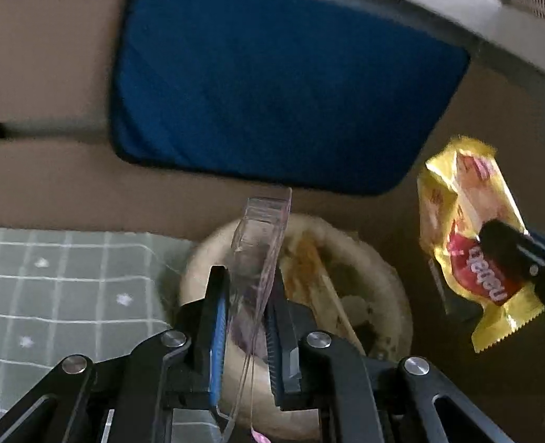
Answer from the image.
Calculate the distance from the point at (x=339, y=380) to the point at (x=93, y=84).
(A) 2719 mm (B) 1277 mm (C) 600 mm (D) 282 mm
(D) 282 mm
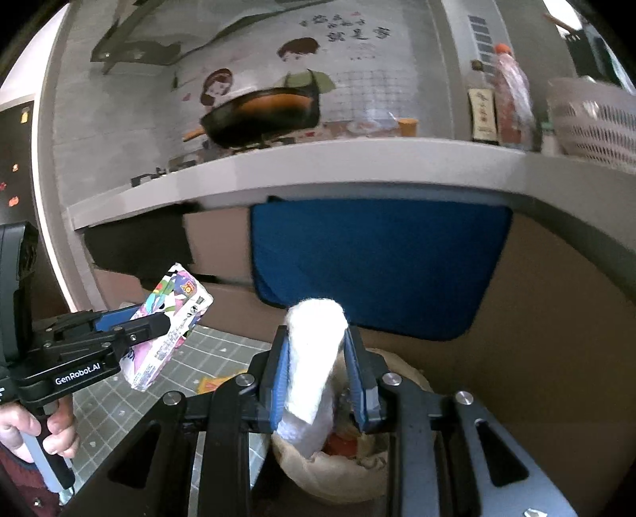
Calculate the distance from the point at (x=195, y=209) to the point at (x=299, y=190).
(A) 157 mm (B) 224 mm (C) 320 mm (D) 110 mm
(B) 224 mm
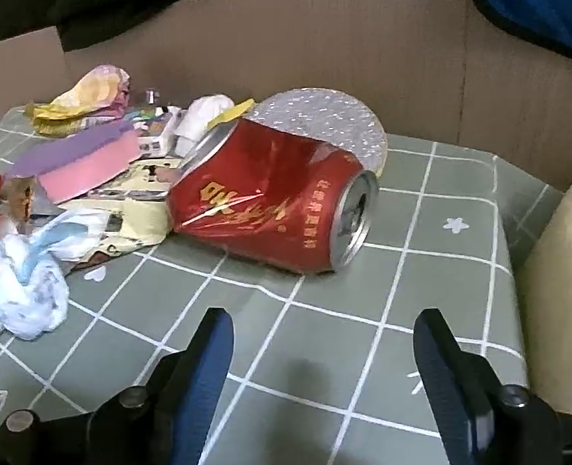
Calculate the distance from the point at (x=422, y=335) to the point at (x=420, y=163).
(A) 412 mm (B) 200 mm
(B) 200 mm
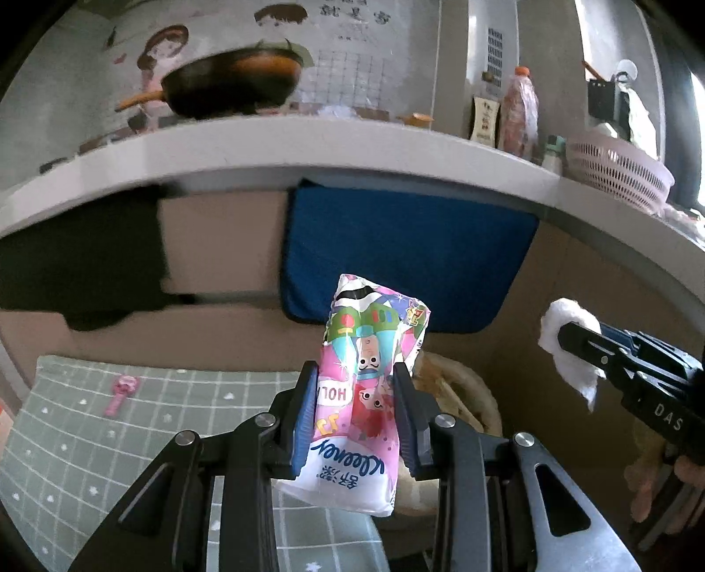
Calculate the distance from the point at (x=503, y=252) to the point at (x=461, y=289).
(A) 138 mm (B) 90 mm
(B) 90 mm
